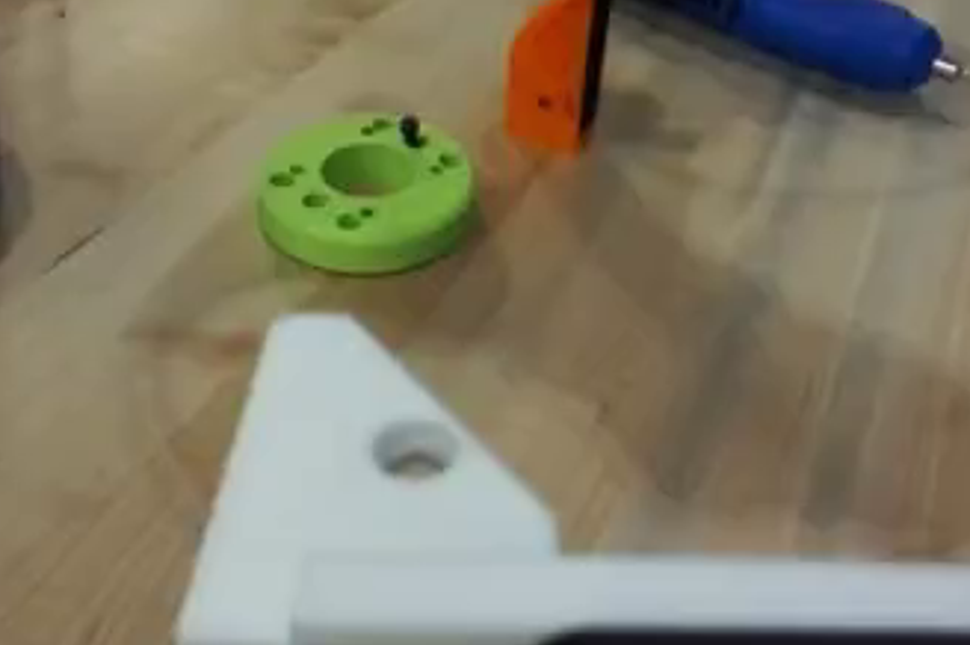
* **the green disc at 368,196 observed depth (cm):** 45.6
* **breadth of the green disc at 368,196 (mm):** 83
